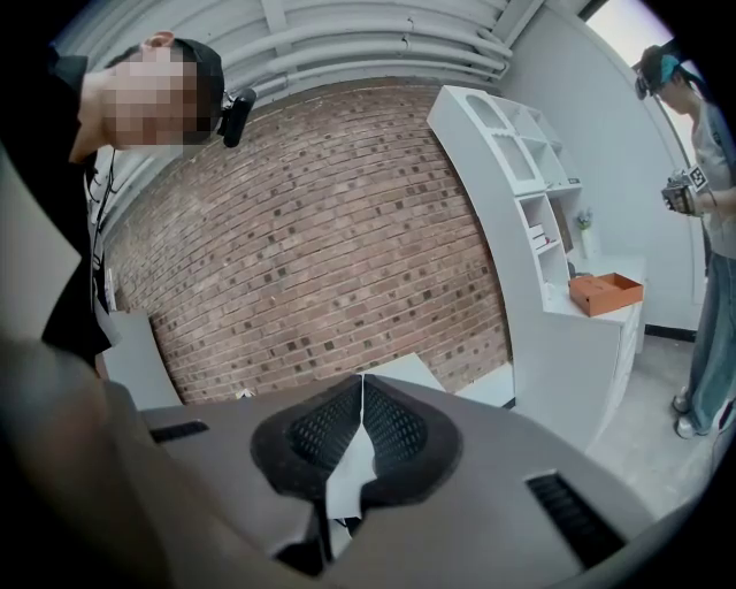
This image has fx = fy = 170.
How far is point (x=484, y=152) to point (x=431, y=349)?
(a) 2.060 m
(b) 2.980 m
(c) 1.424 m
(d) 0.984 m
d
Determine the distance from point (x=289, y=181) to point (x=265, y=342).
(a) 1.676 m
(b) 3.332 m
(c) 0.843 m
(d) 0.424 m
c
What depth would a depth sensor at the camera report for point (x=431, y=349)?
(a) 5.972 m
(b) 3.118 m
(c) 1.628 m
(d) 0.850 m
d
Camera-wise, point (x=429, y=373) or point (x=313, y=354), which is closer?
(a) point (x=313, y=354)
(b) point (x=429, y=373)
b
